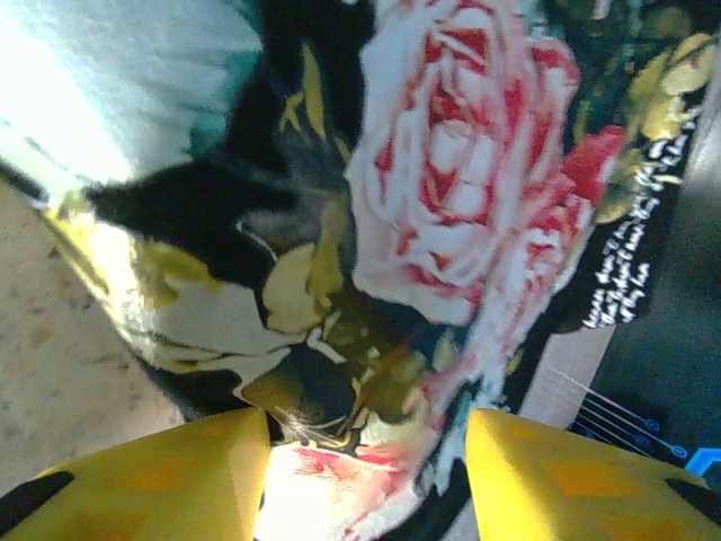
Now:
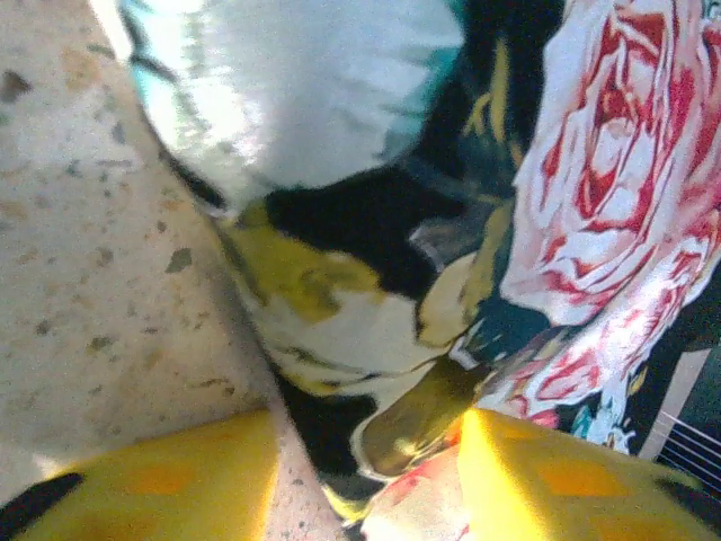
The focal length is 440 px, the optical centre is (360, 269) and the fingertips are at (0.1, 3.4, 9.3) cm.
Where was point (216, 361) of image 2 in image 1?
[107, 339]
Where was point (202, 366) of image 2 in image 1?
[93, 345]
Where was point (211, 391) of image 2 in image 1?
[104, 367]
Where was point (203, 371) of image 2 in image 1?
[94, 349]
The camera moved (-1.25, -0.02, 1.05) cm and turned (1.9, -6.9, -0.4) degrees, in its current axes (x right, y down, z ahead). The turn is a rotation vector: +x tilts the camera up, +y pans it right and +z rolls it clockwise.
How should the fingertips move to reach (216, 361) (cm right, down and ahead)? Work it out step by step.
In image 1: (107, 339)
Lens distortion: small
Without the rotation = (107, 339) rotated by (-1.9, 6.9, 0.4) degrees = (172, 348)
Parallax in x = 172 - 216 = -44 px
Pixels from centre = 172 - 360 = -188 px
Depth = (focal length * move right - pixels from centre * move ahead) / parallax = (440 * (-1.25) - (-188) * 1.05) / (-44) = (-550 - (-197.4)) / (-44) = -352.6 / (-44) = 8.0 cm
Right of the camera = (x - centre x) * depth / focal length = (216 - 360) * 8.0 / 440 = -2.6 cm
Down from the camera = (y - centre y) * depth / focal length = (361 - 269) * 8.0 / 440 = 1.7 cm
From the fingertips = (right, down, depth) - fingertips = (-2.6, 1.7, 8.0) - (0.1, 3.4, 9.3) = (-2.7, -1.7, -1.3) cm
If I closed now, would that point be between the fingertips? no
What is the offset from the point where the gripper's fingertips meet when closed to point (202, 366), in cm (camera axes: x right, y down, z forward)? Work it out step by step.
In image 1: (93, 345)
Lens distortion: small
Without the rotation = (93, 345) rotated by (-1.9, 6.9, 0.4) degrees = (159, 353)
Parallax in x = 159 - 202 = -43 px
Pixels from centre = 159 - 360 = -201 px
Depth = (focal length * move right - pixels from centre * move ahead) / parallax = (440 * (-1.25) - (-201) * 1.05) / (-43) = (-550 - (-211.05)) / (-43) = -338.95 / (-43) = 7.9 cm
Right of the camera = (x - centre x) * depth / focal length = (202 - 360) * 7.9 / 440 = -2.8 cm
Down from the camera = (y - centre y) * depth / focal length = (366 - 269) * 7.9 / 440 = 1.7 cm
From the fingertips = (right, down, depth) - fingertips = (-2.8, 1.7, 7.9) - (0.1, 3.4, 9.3) = (-2.9, -1.7, -1.4) cm
If I closed now, would that point be between the fingertips? no
